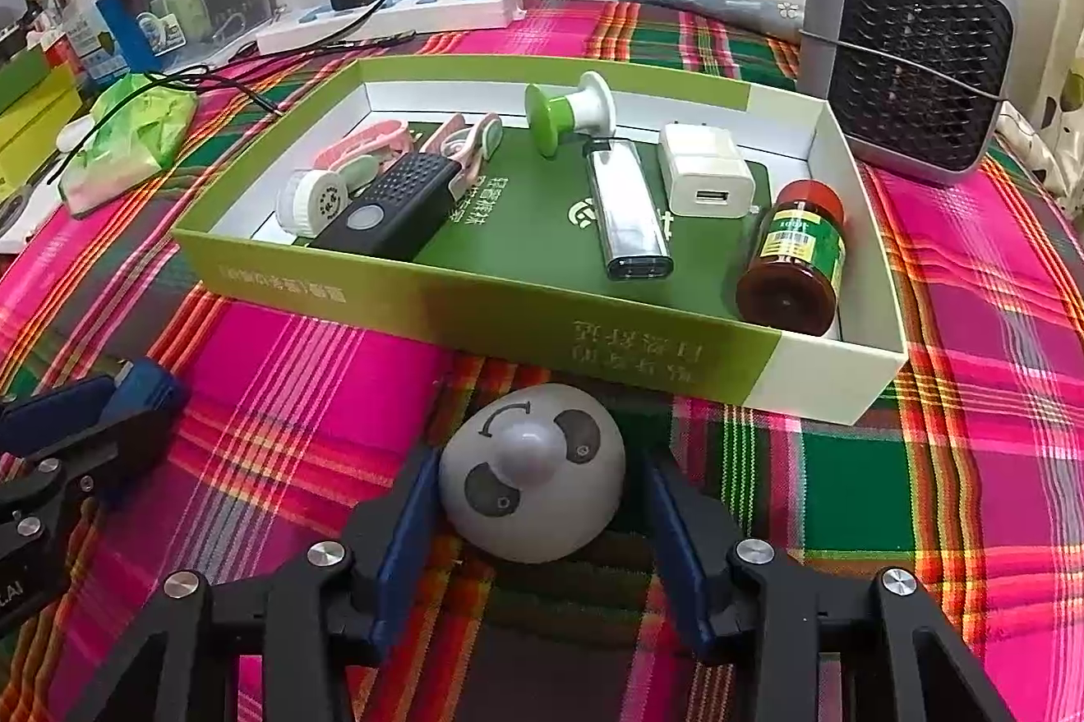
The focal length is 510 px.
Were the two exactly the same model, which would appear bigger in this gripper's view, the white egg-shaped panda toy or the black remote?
the white egg-shaped panda toy
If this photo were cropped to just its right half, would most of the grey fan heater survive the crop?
yes
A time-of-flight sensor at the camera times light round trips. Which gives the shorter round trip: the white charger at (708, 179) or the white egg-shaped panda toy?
the white egg-shaped panda toy
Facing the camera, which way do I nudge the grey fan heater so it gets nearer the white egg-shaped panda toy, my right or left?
right
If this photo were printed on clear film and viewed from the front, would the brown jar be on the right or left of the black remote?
right
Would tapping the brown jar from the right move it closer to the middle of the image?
yes
